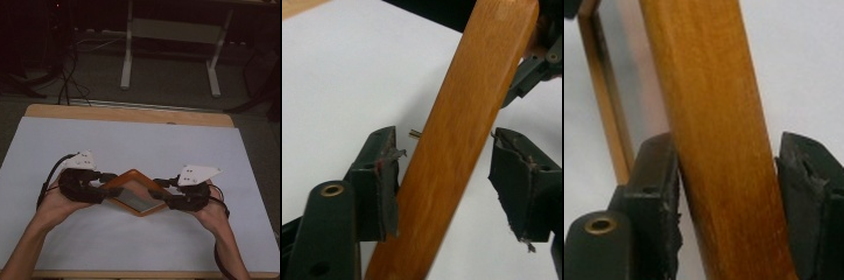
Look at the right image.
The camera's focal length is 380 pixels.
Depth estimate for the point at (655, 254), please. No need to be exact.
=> Approx. 7 centimeters
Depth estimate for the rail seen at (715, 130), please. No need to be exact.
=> Approx. 8 centimeters
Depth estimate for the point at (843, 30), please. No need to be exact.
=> Approx. 42 centimeters
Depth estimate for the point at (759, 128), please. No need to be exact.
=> Approx. 9 centimeters
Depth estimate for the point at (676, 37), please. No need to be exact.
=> Approx. 8 centimeters
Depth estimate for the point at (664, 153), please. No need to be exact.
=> Approx. 9 centimeters
